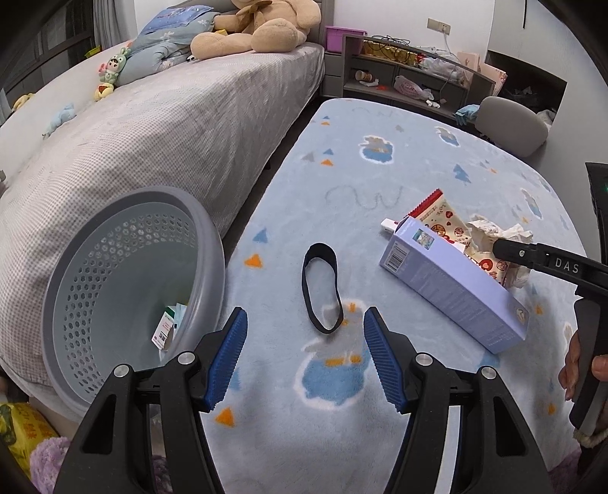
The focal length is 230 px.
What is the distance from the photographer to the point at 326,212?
242 mm

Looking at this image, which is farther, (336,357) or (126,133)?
(126,133)

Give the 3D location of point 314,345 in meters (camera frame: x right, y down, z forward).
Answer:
(0.007, 0.065, 0.168)

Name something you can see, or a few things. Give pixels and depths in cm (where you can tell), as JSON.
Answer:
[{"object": "black band", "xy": [322, 287]}, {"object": "rug", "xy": [399, 160], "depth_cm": 30.8}]

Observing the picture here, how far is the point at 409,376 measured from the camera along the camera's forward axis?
69mm

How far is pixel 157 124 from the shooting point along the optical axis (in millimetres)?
318

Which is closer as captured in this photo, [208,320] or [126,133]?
[208,320]

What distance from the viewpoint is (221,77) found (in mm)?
444

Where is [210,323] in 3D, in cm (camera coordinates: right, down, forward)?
(-6.8, 4.6, 15.5)

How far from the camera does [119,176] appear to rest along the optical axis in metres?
0.273

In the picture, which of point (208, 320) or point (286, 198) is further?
point (286, 198)

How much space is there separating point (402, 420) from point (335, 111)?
0.498 metres

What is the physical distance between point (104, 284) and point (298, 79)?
3.459 ft

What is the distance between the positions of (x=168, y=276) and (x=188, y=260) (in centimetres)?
7.0

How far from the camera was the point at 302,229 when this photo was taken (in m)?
0.228

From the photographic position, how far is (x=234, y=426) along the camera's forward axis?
13.1 cm

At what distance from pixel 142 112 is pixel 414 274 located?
537 mm

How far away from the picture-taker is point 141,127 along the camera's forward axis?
296mm
